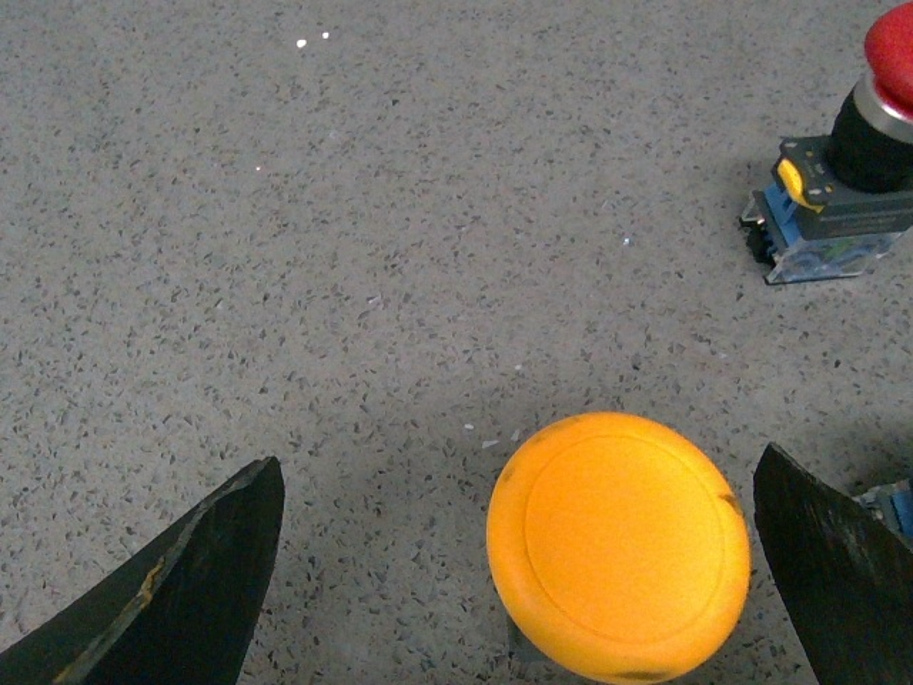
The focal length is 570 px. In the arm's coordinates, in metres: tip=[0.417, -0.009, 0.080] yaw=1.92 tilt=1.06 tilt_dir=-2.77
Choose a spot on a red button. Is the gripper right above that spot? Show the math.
Red button: at (889, 42)
Spot straight below the gripper: (505, 470)
Offset right in the image ~ 0.094 m
Offset up in the image ~ 0.100 m
Image right, in the arm's axes = (cos(yaw), sin(yaw)) = (cos(1.92), sin(1.92)) = (-0.342, 0.940)
Image up, in the arm's axes = (-sin(yaw), cos(yaw)) = (-0.940, -0.342)
Move = offset right * image right + offset up * image up = 0.094 * (-0.342, 0.940) + 0.100 * (-0.940, -0.342) = (-0.126, 0.054) m
Goal = tip + move = (0.417, -0.009) + (-0.126, 0.054) = (0.291, 0.045) m
Length of the move = sqrt((-0.126)**2 + 0.054**2) = 0.137 m
Lined up (within 0.02 m)? 0.137 >= 0.02, so no
